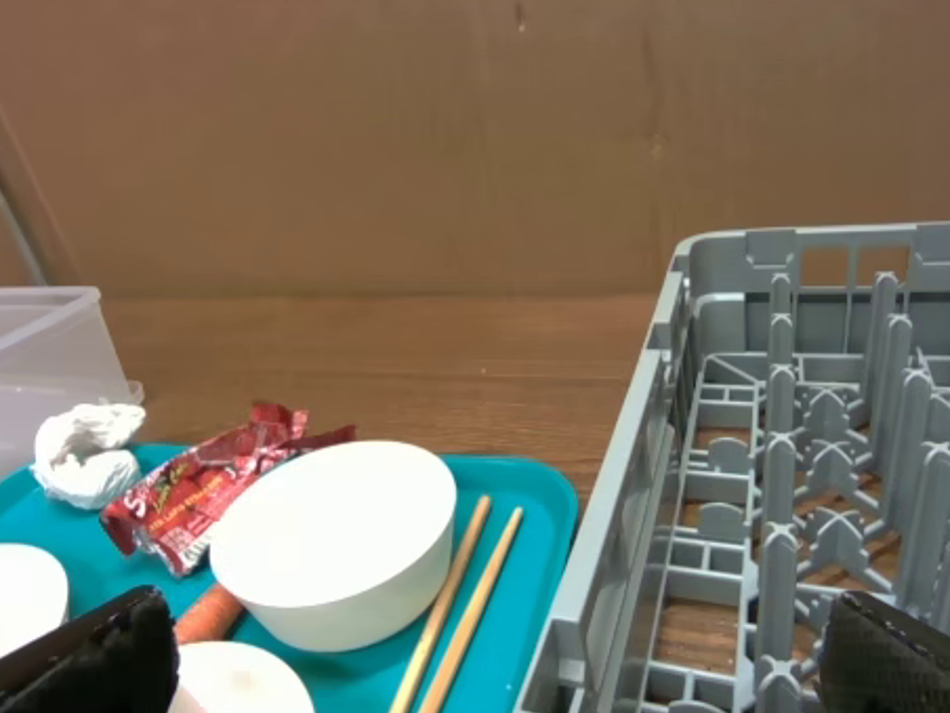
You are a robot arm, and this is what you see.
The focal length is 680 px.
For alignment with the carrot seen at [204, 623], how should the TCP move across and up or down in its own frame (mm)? 138mm left, then 167mm down.
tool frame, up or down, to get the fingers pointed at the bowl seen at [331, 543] Down.
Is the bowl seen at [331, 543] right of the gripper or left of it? Left.
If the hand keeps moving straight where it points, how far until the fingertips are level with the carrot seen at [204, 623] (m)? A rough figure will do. 0.17m.
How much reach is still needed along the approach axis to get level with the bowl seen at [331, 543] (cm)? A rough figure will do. 19cm.
